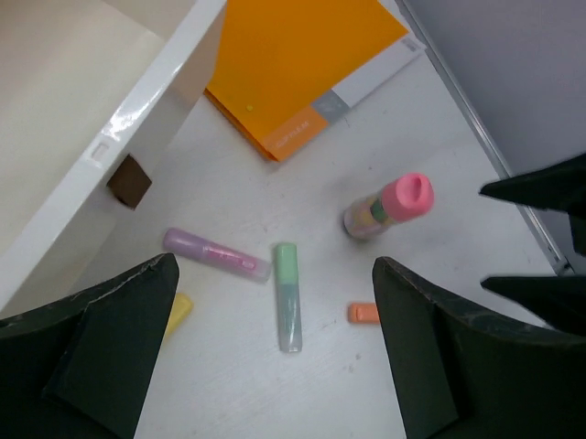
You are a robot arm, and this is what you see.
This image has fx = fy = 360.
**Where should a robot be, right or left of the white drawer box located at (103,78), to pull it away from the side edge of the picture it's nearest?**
Right

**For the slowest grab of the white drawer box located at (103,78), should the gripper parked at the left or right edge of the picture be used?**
Right

